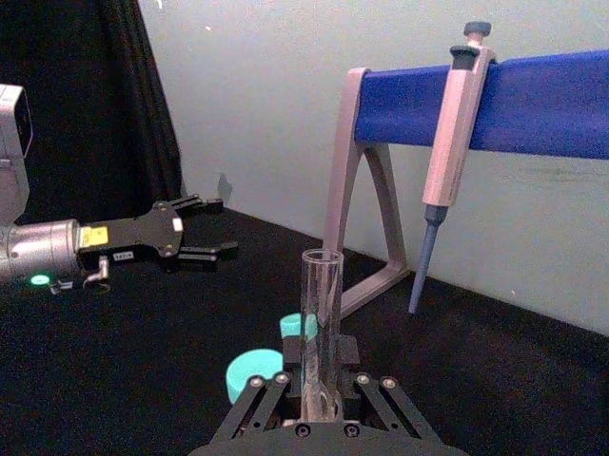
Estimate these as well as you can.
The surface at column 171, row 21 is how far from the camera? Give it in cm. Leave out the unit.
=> 79.4
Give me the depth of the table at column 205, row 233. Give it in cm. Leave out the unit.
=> 74.2
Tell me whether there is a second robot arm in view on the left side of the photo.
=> Yes, part of another robot arm is visible on the left.
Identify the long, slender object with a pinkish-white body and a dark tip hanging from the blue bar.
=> It is a pipette.
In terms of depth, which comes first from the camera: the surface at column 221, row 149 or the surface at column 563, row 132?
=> surface at column 563, row 132
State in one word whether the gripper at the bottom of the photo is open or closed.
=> Closed
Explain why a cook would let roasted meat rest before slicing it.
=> Resting lets the juices settle back into the meat so that fewer run out when it is cut.
